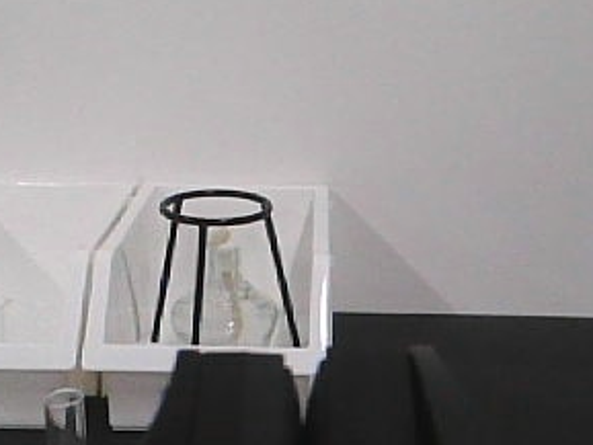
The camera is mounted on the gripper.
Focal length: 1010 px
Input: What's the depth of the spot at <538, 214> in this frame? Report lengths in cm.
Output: 85.8 centimetres
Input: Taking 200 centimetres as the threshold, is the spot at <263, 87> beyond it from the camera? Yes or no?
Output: no
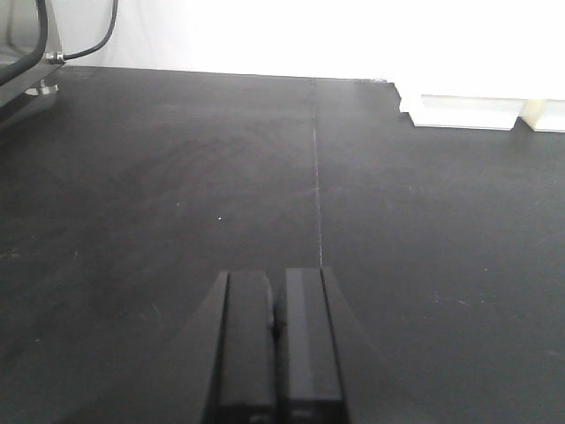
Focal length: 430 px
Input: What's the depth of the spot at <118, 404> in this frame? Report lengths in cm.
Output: 6.4 centimetres
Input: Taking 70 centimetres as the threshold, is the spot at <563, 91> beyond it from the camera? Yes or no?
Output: no
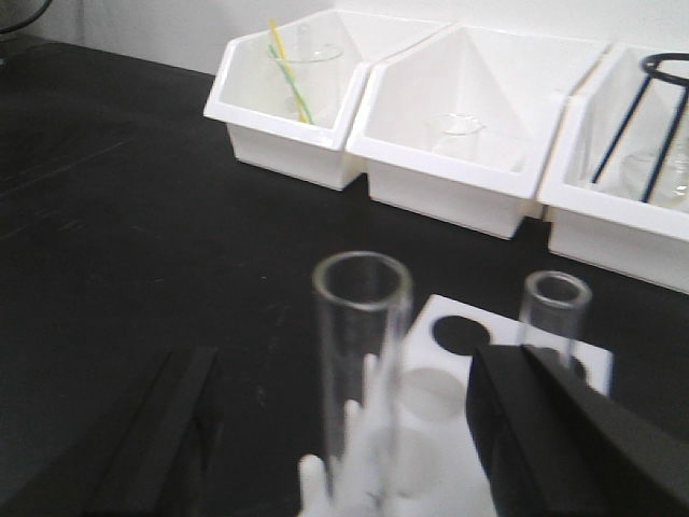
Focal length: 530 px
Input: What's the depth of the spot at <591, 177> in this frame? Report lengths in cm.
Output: 49.9 centimetres
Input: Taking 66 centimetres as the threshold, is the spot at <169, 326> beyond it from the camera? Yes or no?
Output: no
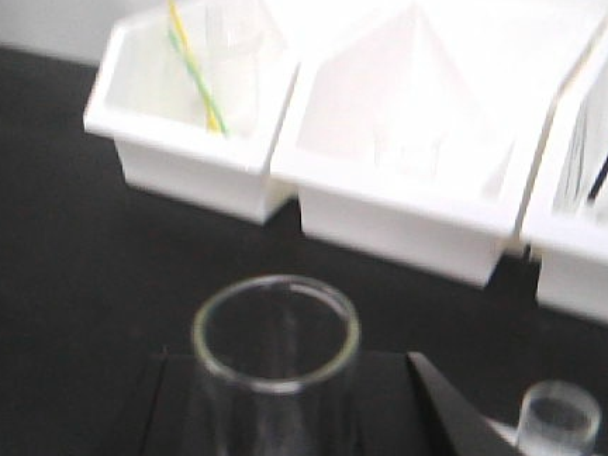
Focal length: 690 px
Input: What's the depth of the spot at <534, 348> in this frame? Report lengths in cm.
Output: 39.1 centimetres
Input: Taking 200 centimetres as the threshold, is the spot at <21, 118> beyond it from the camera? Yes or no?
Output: no
